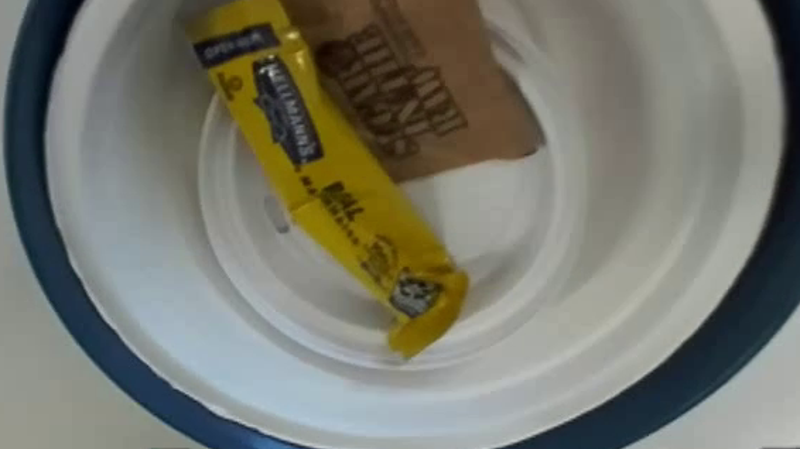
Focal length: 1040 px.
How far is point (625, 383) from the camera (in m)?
0.246
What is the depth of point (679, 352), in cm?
24.3
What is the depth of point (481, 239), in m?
0.267
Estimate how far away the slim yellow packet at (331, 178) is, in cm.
24.9
